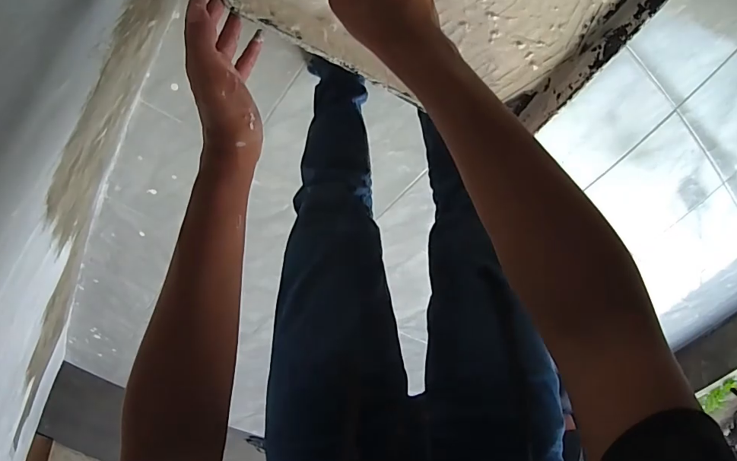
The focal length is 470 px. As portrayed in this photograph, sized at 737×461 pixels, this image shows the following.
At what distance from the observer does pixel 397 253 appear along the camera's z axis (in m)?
1.400

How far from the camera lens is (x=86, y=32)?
413 millimetres

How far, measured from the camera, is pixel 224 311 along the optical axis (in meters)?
0.329

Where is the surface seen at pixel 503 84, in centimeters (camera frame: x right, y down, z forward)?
(14.7, -15.4, 46.8)

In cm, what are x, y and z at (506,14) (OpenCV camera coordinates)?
(14.0, -21.0, 41.3)

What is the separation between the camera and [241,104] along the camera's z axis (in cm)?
30.5

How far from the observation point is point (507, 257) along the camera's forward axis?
12.04 inches

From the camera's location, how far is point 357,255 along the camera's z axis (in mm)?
607

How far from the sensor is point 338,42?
0.415 metres

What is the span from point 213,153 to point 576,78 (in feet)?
1.212

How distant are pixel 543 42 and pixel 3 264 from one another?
2.369ft

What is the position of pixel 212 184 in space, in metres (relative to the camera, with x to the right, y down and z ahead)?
(-0.111, -0.032, 0.320)

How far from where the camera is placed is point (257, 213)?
4.403ft

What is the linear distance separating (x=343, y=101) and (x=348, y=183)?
8.09 inches

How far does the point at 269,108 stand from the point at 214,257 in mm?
773

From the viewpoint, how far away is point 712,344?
5.430 feet
